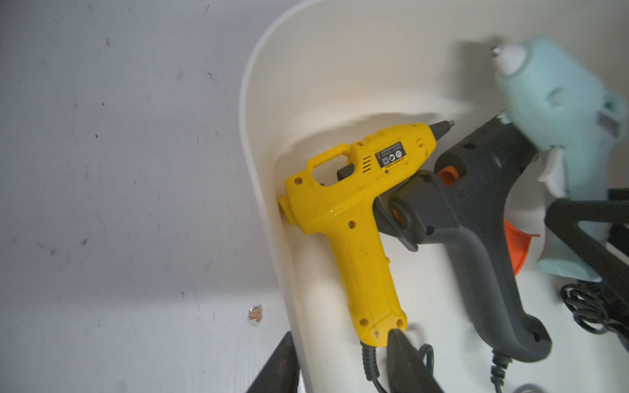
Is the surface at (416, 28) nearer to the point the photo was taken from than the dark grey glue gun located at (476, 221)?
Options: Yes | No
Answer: Yes
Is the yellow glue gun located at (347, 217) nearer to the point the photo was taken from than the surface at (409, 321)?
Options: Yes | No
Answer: Yes
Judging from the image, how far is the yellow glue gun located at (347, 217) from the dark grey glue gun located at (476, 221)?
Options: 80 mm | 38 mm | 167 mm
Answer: 80 mm
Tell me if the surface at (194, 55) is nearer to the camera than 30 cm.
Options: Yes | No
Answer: Yes
